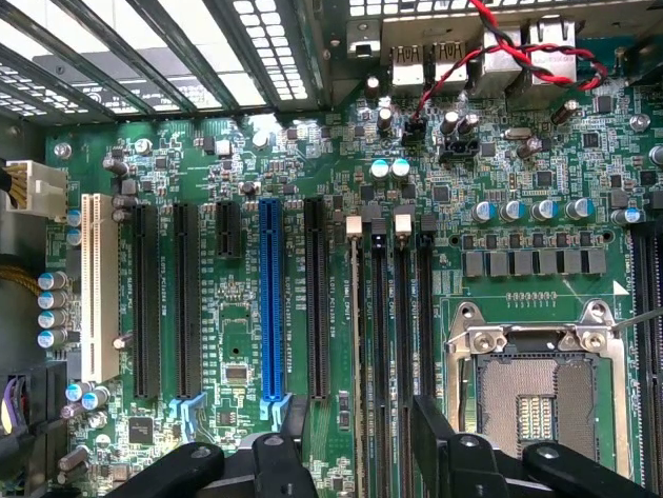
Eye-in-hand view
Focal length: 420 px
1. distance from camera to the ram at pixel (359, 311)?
18.9 cm
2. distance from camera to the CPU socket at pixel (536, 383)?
18.2 cm
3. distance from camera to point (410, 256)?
18.9 cm
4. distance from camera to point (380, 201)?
19.2 cm
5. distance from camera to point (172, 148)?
20.1 cm
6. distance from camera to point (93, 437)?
19.8 cm
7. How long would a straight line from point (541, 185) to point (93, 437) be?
24.3 cm
